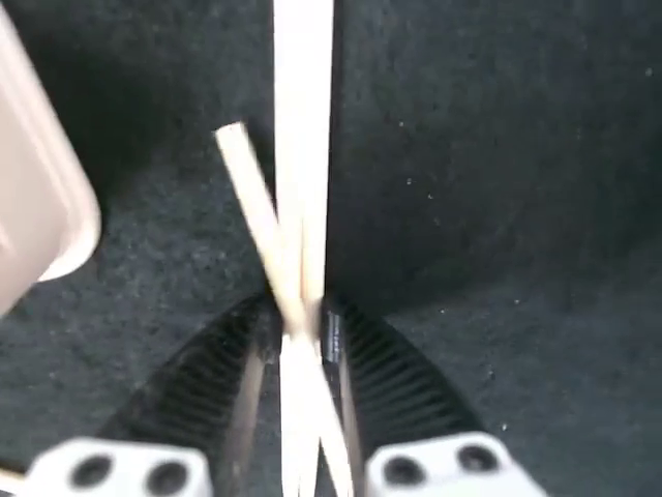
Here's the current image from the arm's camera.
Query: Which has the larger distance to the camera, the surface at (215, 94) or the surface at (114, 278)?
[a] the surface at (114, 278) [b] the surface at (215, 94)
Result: a
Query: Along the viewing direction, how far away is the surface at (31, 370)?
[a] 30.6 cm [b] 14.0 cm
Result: b
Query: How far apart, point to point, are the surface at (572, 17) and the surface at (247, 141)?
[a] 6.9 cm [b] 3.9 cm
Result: a
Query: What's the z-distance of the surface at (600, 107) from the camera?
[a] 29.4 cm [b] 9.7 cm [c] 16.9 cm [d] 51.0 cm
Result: b
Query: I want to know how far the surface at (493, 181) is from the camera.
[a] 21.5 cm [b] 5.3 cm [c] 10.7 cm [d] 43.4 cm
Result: c
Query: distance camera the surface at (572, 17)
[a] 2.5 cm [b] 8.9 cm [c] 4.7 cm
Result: b
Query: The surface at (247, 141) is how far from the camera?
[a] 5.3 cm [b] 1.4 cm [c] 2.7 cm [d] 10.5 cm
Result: d
